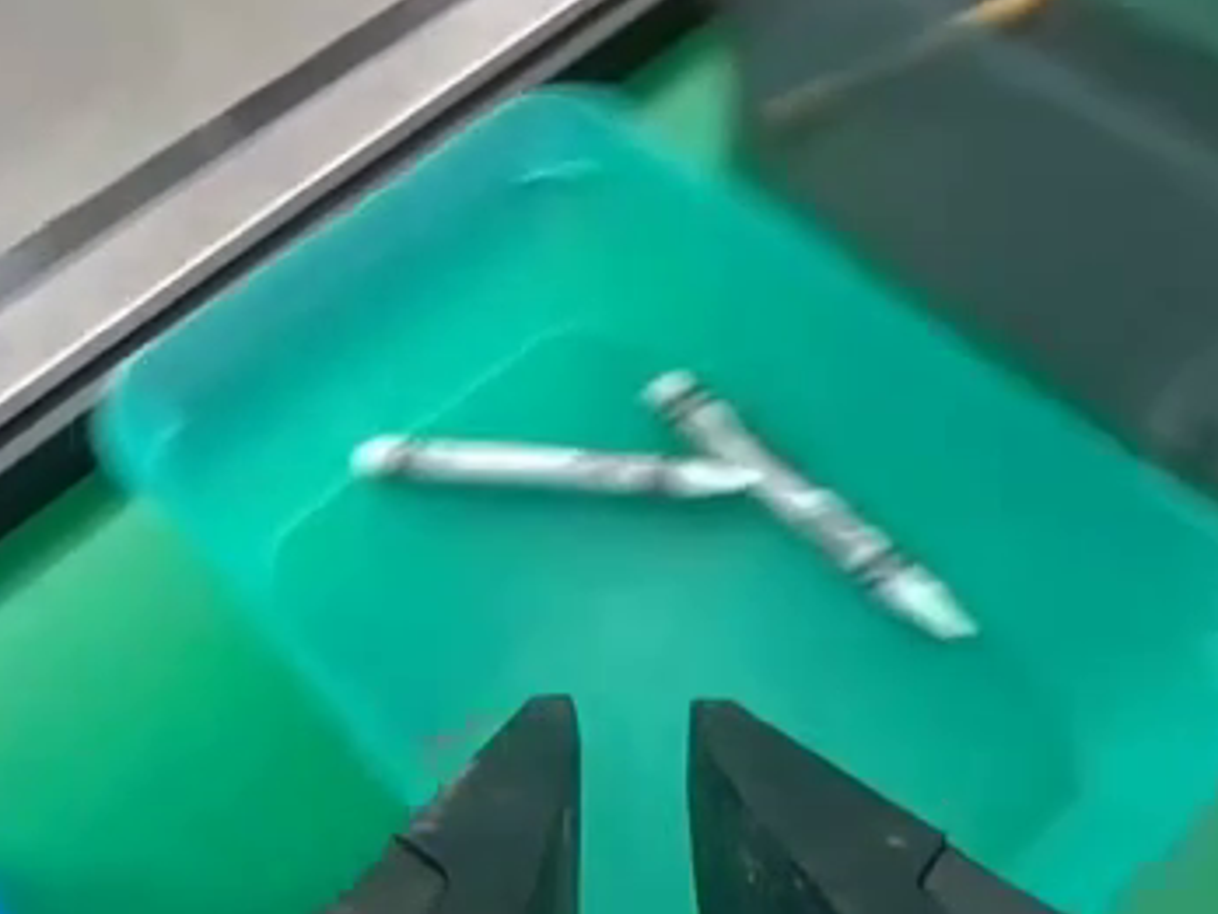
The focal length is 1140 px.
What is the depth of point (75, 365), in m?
0.29
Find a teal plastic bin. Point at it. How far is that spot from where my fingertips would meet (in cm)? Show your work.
Where the fingertips would meet: pixel (636, 748), depth ≈ 11.0 cm
Teal plastic bin: pixel (547, 271), depth ≈ 27.7 cm
Forward = object depth - fingertip depth = 27.7 - 11.0 = 16.7 cm
Right of the fingertips ≈ -0.6 cm
Down from the fingertips ≈ -8.7 cm
Straight-line distance = √(forward² + right² + down²) = √(16.7² + (-0.6)² + (-8.7)²) = 18.8 cm
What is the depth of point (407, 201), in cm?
24.1
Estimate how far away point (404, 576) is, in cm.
26.7
